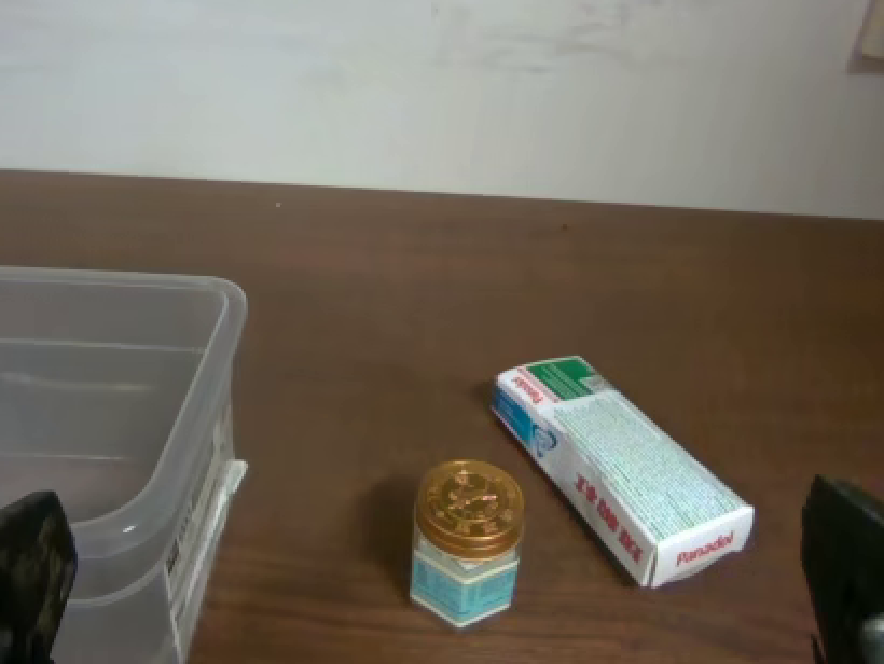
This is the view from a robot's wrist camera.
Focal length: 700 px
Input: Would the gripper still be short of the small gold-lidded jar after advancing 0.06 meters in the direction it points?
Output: yes
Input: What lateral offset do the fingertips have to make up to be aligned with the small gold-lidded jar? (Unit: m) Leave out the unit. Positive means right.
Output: 0.021
